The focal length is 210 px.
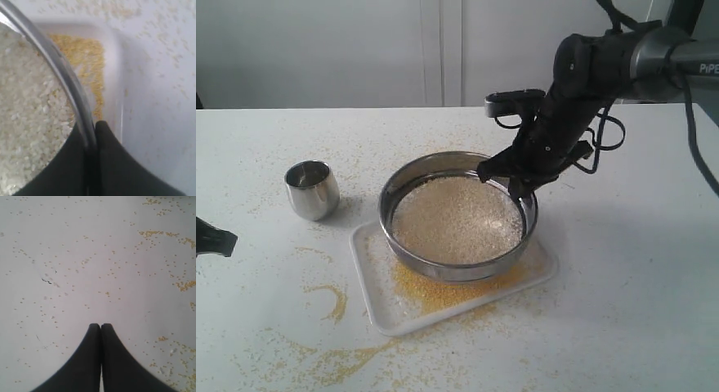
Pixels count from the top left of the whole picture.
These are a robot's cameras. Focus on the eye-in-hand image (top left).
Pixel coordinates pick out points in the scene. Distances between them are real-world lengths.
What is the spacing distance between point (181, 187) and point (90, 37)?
0.501 ft

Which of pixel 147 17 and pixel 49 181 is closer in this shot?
pixel 49 181

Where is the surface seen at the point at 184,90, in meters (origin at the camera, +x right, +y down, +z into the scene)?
(0.074, -0.007, 0.185)

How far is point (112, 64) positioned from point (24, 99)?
8.2 cm

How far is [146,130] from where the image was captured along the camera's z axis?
190 mm

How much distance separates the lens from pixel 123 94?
0.184 metres

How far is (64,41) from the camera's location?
179mm

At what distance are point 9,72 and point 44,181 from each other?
0.274ft

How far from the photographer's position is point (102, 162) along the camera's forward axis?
0.081 m

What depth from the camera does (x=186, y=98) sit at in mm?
186

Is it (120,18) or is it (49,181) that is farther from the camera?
(120,18)

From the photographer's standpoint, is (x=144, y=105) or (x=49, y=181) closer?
(x=49, y=181)

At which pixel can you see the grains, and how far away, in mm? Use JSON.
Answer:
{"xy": [2, 117], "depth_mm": 131}

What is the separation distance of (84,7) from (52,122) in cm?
10.2

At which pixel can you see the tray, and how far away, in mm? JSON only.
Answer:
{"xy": [111, 73], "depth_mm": 181}

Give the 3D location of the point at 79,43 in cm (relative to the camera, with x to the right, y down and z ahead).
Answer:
(-1.6, -4.7, 17.9)

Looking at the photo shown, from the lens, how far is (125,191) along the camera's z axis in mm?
66

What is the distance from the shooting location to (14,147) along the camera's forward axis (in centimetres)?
13.2

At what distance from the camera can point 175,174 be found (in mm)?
193
